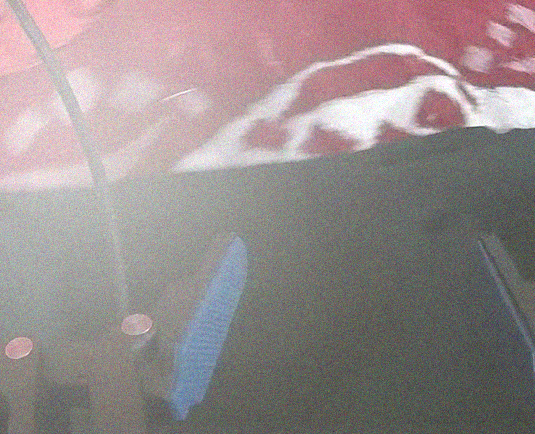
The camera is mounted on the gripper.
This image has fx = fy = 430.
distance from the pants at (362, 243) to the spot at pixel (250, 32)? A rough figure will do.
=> 0.12 m
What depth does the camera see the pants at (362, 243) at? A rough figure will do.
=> 0.14 m
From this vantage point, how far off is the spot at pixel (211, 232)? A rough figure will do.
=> 0.15 m
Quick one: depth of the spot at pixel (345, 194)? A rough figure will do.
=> 0.15 m
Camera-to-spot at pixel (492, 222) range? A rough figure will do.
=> 0.14 m
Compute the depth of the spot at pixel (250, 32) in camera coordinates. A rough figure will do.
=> 0.20 m
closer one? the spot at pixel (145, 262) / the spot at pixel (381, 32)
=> The spot at pixel (145, 262)
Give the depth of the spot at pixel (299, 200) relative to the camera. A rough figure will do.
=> 0.15 m
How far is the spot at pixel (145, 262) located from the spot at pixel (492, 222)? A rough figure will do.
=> 0.12 m
